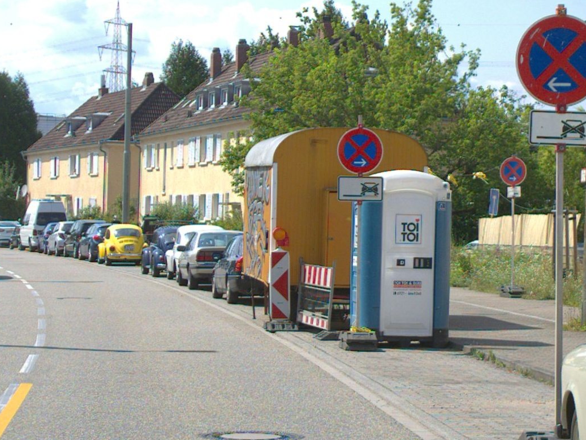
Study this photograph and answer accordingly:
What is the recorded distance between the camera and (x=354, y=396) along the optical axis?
18.3m

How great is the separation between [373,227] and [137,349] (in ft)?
19.5

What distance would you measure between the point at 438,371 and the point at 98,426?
7.07 m

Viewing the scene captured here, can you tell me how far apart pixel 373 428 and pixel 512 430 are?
43.1 inches

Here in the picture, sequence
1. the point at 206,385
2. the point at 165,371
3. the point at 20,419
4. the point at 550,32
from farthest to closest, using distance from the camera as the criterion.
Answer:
the point at 165,371 → the point at 206,385 → the point at 20,419 → the point at 550,32

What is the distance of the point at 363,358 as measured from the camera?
23209 mm

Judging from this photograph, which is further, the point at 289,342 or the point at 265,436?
the point at 289,342

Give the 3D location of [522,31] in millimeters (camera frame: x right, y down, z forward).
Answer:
(1478, -1202, 12557)

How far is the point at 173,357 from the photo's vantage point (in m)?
23.4

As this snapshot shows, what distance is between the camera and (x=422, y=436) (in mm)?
14716

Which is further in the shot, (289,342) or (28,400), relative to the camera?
(289,342)

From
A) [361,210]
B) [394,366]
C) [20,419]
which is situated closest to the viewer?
[20,419]

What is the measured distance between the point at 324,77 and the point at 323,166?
42.3 metres

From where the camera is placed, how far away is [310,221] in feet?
97.1

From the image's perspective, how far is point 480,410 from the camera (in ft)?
55.3

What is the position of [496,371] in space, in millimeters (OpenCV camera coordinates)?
(2254, 1669, 21464)

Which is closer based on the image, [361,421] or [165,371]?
[361,421]

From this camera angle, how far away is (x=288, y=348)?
25.0 meters

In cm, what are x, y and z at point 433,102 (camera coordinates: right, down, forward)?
(562, -466, 7755)

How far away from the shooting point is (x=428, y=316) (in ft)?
83.7

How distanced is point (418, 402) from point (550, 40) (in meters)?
5.65

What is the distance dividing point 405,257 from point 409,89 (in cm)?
4618

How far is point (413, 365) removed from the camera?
22346 mm
